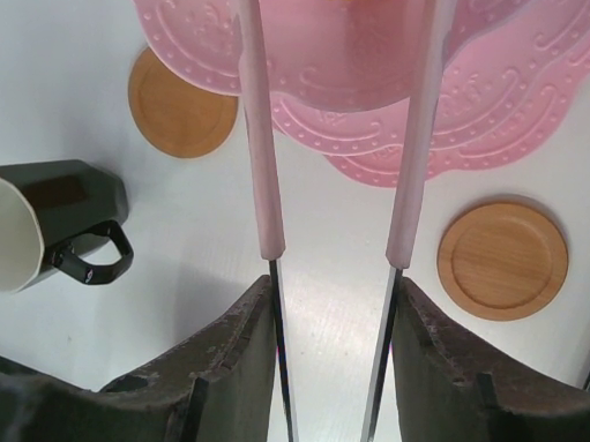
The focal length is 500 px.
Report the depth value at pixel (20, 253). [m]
About 0.341 meters.
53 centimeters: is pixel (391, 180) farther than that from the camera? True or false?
False.
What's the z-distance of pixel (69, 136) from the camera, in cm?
About 43.3 centimeters.
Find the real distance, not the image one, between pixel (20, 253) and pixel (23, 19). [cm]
About 20.3 centimeters.
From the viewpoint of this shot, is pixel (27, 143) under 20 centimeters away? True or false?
False.
